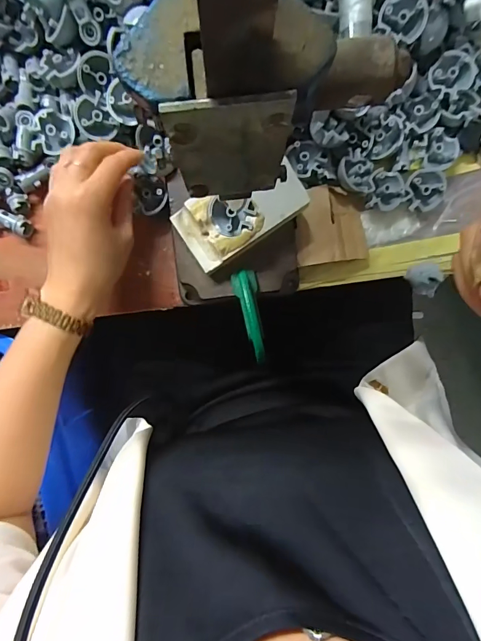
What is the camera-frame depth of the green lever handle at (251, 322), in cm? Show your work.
Opposite edges: (242, 270), (258, 363)
Physical size parallel to the image plane ~ 8.4 cm
Size in pixels = sqrt((258 - 242)**2 + (363 - 270)**2) = 94 px
Focal length ~ 380 px
Distance from the camera = focal length * physical size / size in pixels = 380 * 8.4 / 94 = 34.0 cm
